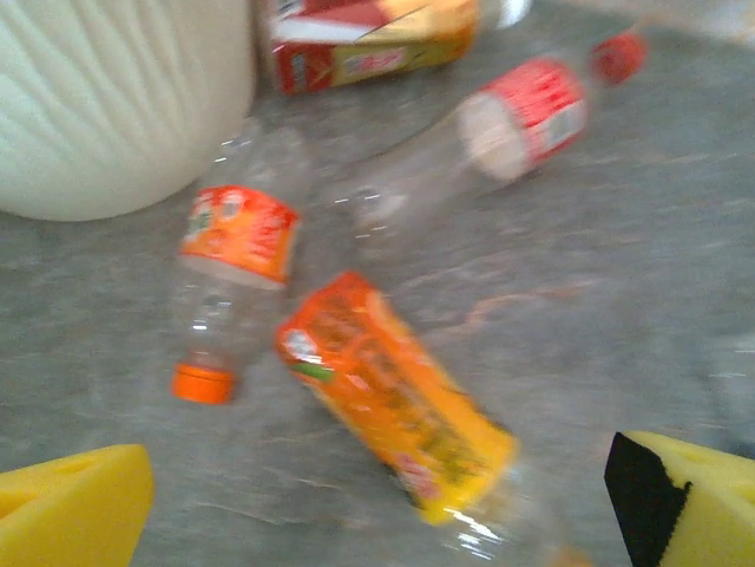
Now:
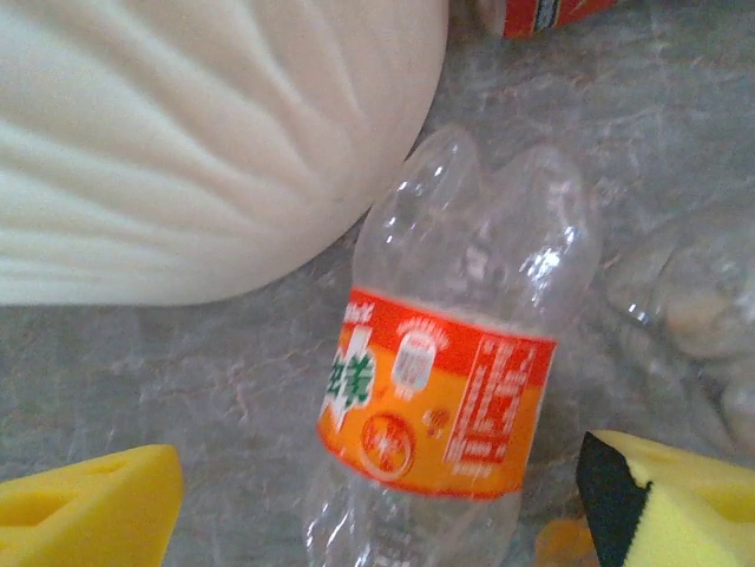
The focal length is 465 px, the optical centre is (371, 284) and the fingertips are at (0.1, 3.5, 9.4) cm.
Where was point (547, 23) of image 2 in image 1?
[301, 88]
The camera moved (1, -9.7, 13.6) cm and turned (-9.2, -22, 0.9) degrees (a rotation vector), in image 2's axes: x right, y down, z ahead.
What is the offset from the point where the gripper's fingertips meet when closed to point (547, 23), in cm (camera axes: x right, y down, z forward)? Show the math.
In image 1: (301, 88)
Lens distortion: small
Corrected for the turn = (301, 88) rotated by (9.2, 22, -0.9) degrees = (480, -12)
Disparity in x = 480 - 547 = -67 px
Pixels from centre = 480 - 371 = 109 px
Depth = (focal length × move right - pixels from centre × move ahead) / disparity = (465 × 1 - 109 × 13.6) / (-67) = (465 - 1482.4) / (-67) = -1017.4 / (-67) = 15.2 cm
Right of the camera = (x - centre x) × depth / focal length = (547 - 371) × 15.2 / 465 = 5.8 cm
Down from the camera = (y - centre y) × depth / focal length = (23 - 284) × 15.2 / 465 = -8.5 cm
From the fingertips = (right, down, depth) - fingertips = (5.8, -8.5, 15.2) - (0.1, 3.5, 9.4) = (5.7, -12.0, 5.8) cm
Between the fingers? no
